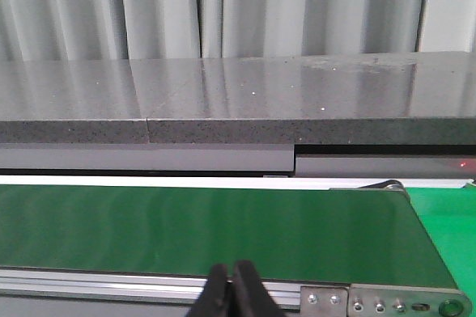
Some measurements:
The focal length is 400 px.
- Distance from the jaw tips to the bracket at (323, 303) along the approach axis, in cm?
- 14.6 centimetres
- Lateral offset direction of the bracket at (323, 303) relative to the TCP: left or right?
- Right
